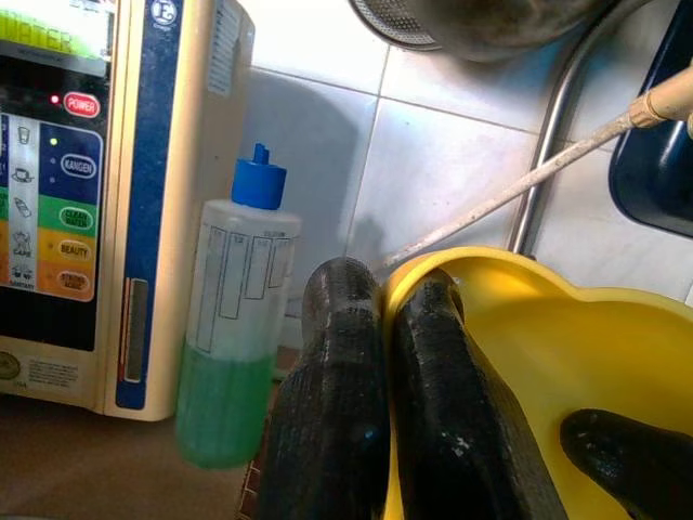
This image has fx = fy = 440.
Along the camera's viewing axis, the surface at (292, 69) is 41 cm out.
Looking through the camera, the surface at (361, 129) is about 43 cm away.
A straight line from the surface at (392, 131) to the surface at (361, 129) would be 3 cm long.
